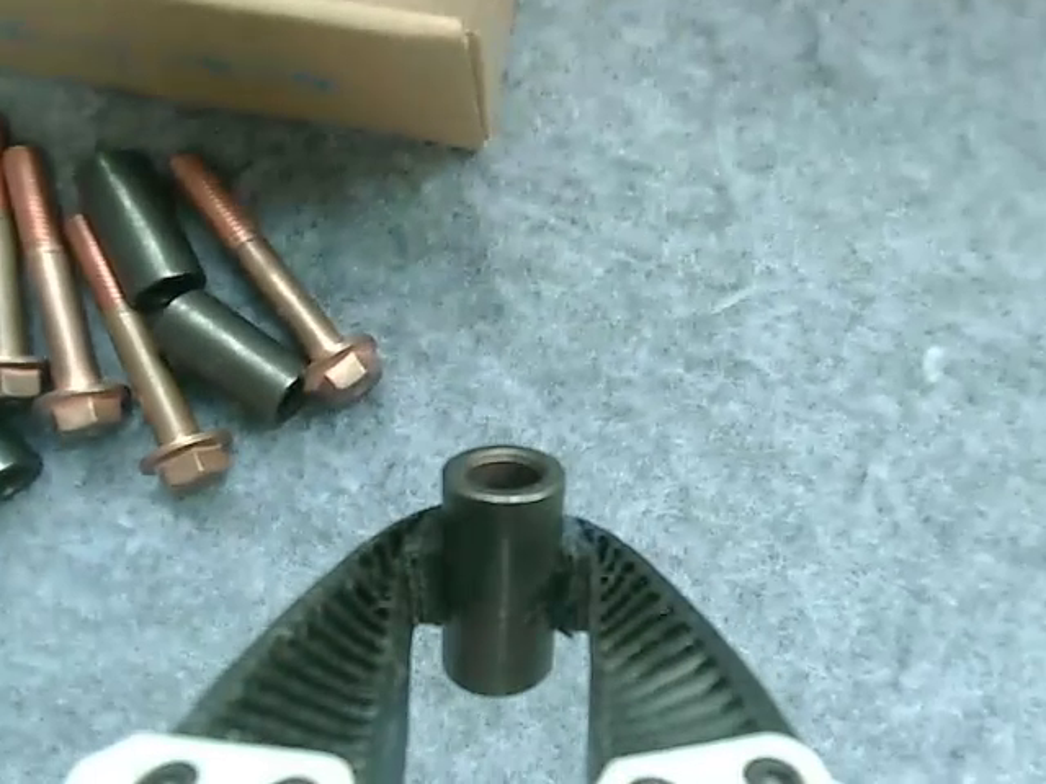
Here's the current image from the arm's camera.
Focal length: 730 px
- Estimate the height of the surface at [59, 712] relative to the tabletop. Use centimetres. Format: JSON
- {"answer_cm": 0.0}
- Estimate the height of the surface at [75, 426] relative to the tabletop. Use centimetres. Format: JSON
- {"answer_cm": 1.5}
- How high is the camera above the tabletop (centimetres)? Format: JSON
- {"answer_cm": 18.6}
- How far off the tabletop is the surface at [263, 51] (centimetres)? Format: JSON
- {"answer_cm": 3.6}
